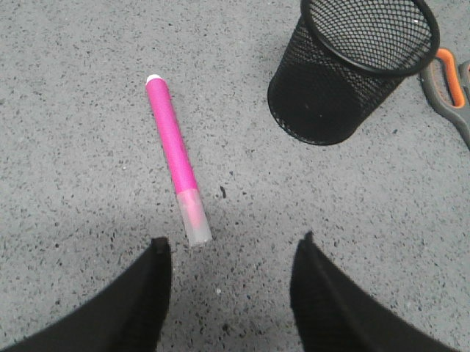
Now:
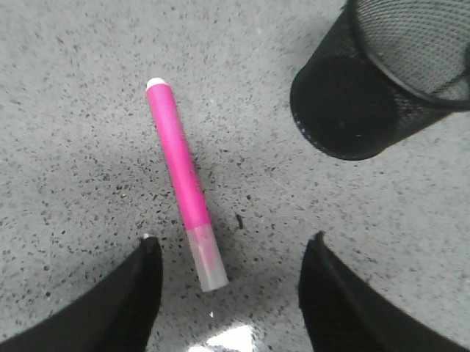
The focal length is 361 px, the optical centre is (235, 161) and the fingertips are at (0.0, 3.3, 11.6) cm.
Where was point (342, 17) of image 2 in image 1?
[300, 21]
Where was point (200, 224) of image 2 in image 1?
[188, 188]
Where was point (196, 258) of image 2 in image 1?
[184, 218]
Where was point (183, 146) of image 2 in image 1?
[176, 128]
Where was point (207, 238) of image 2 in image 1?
[194, 200]
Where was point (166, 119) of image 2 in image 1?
[162, 107]
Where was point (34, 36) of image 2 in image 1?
[55, 43]
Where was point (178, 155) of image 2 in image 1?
[172, 135]
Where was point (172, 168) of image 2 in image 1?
[166, 146]
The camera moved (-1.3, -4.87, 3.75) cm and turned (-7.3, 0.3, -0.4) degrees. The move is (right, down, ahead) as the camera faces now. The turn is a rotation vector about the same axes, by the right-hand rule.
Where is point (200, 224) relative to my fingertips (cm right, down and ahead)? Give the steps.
Match in image 1: (188, 188)
Lens distortion: small
Without the rotation = (188, 188) rotated by (7.3, -0.3, 0.4) degrees = (186, 142)
Parallax in y = 142 - 224 = -82 px
Pixels from centre = 142 - 161 = -19 px
Depth = (focal length * move down - pixels from centre * move ahead) / parallax = (361 * (-4.87) - (-19) * 3.75) / (-82) = (-1758.07 - (-71.25)) / (-82) = -1686.82 / (-82) = 20.6 cm
Right of the camera = (x - centre x) * depth / focal length = (200 - 235) * 20.6 / 361 = -2.0 cm
Down from the camera = (y - centre y) * depth / focal length = (224 - 161) * 20.6 / 361 = 3.6 cm
From the fingertips = (right, down, depth) - fingertips = (-2.0, 3.6, 20.6) - (0.0, 3.3, 11.6) = (-2.0, 0.3, 9.0) cm
Would the fingertips close on that exact spot? no
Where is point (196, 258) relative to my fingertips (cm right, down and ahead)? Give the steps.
Match in image 1: (184, 218)
Lens distortion: small
Without the rotation = (184, 218) rotated by (7.3, -0.3, 0.4) degrees = (182, 171)
Parallax in y = 171 - 258 = -87 px
Pixels from centre = 171 - 161 = 10 px
Depth = (focal length * move down - pixels from centre * move ahead) / parallax = (361 * (-4.87) - 10 * 3.75) / (-87) = (-1758.07 - 37.5) / (-87) = -1795.57 / (-87) = 20.6 cm
Right of the camera = (x - centre x) * depth / focal length = (196 - 235) * 20.6 / 361 = -2.2 cm
Down from the camera = (y - centre y) * depth / focal length = (258 - 161) * 20.6 / 361 = 5.5 cm
From the fingertips = (right, down, depth) - fingertips = (-2.2, 5.5, 20.6) - (0.0, 3.3, 11.6) = (-2.2, 2.2, 9.0) cm
Would the fingertips close on that exact spot? no
